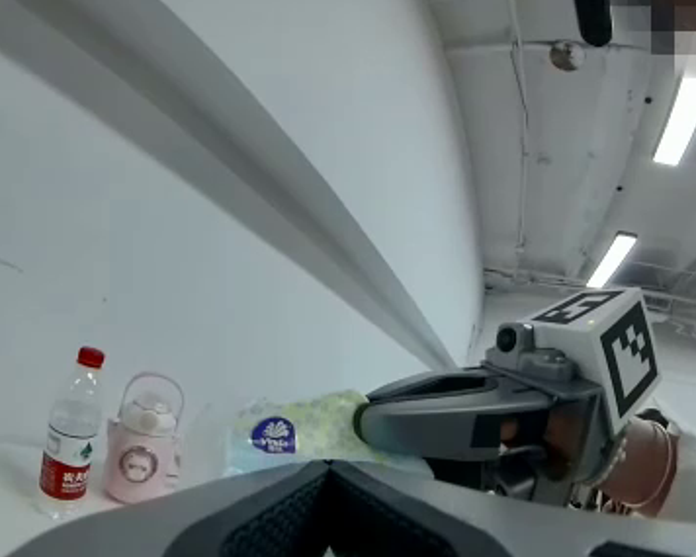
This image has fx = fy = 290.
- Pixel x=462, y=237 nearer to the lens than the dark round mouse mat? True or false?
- not in the image
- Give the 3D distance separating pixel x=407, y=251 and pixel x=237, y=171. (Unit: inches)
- approximately 31.8 in
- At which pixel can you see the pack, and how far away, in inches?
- x=284, y=434, 4.6 in
